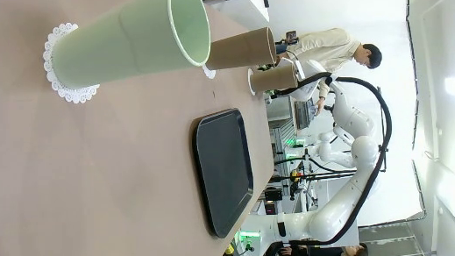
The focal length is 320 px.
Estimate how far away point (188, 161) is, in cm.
59.0
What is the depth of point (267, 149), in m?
1.241
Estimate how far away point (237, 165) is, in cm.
85.7
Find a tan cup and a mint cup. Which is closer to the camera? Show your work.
Tan cup: at (253, 47), depth: about 65.4 cm
Mint cup: at (158, 33), depth: about 23.6 cm
Compare the depths: 23.6 < 65.4
Closer: mint cup
